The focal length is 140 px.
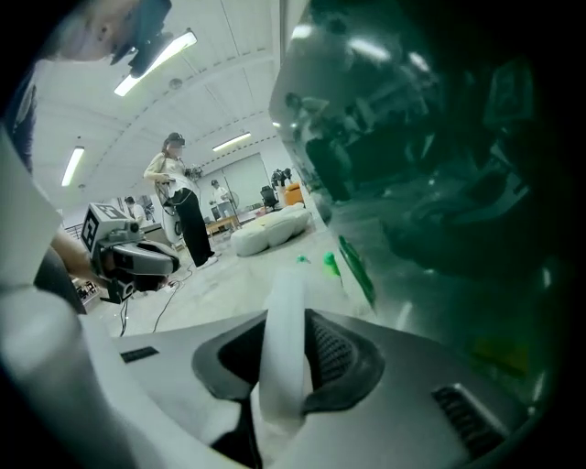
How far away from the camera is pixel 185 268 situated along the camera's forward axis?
1.561m

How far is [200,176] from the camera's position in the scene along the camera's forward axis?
1.287m

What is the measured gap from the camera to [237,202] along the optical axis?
482.9 centimetres

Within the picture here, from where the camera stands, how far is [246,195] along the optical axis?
4.788 m

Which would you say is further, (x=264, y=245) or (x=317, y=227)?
(x=317, y=227)

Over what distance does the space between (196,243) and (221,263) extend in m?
0.368

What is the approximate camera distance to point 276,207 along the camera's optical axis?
4964 mm

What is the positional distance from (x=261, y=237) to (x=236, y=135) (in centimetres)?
385.3

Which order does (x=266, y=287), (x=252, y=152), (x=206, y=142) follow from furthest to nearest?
(x=252, y=152) > (x=206, y=142) > (x=266, y=287)

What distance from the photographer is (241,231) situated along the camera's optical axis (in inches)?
47.38

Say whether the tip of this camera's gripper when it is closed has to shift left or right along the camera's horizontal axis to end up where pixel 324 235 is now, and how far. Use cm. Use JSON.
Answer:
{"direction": "right", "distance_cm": 26.5}

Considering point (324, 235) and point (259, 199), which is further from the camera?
point (259, 199)

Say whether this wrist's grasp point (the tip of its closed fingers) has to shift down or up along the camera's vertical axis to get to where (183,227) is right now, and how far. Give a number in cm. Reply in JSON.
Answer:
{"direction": "up", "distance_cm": 17.1}

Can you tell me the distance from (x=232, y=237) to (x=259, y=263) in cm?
43.8

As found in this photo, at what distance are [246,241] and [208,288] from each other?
481mm

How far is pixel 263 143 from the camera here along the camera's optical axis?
4094mm

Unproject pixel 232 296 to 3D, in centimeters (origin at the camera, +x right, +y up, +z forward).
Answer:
(-34.3, -31.9, 69.7)

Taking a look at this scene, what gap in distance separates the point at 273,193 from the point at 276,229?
394.0 centimetres

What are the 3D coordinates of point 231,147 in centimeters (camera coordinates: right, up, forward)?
(-207.3, 299.9, 385.3)

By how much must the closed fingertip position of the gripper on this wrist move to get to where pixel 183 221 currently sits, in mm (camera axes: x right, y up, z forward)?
(-1144, 236, 1106)

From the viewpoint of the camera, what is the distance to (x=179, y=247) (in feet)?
13.849

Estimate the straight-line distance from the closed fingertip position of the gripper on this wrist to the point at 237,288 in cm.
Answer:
77.7

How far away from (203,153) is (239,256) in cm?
411.1

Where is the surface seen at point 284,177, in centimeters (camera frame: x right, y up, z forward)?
(-28.5, 179.9, 383.4)

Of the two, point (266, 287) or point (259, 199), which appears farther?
point (259, 199)

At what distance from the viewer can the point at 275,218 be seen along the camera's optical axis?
1211mm

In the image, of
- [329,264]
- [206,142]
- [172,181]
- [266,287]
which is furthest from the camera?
[206,142]
